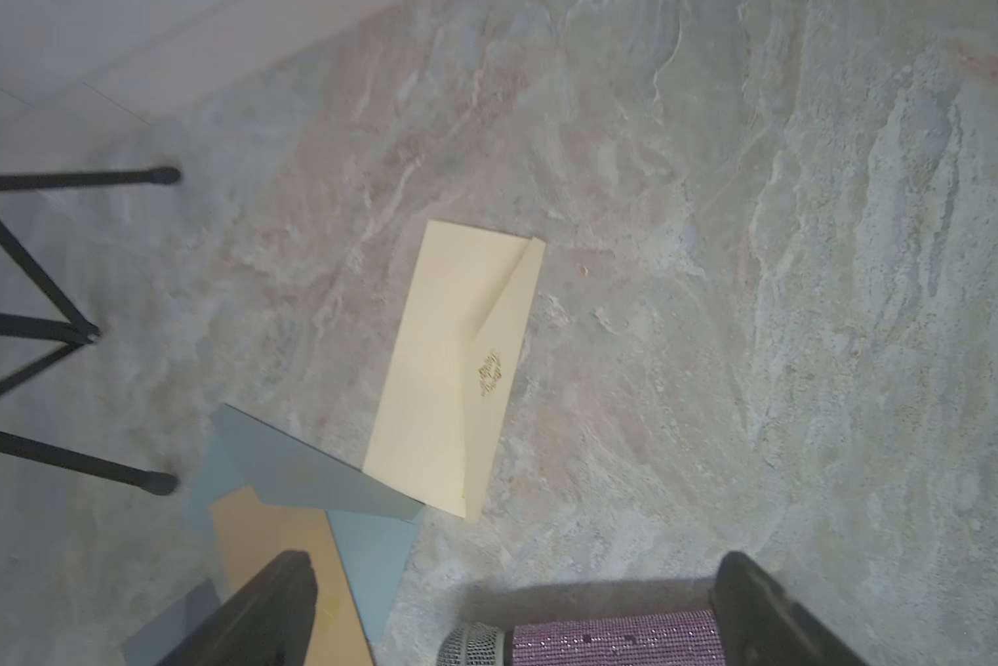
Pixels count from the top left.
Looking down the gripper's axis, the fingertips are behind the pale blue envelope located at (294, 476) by 23.6 centimetres.
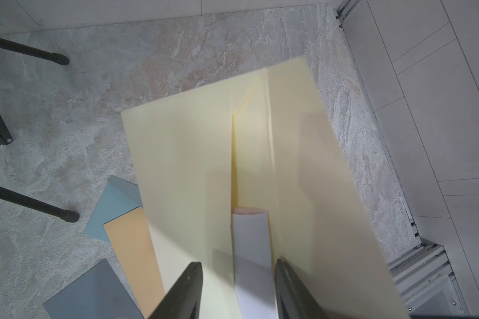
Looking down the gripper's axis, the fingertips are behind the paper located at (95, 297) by 12.1 centimetres.
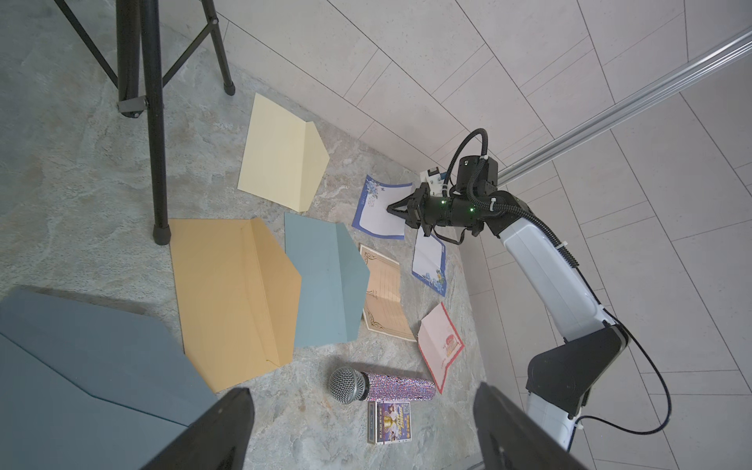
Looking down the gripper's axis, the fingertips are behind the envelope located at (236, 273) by 25.9 centimetres.
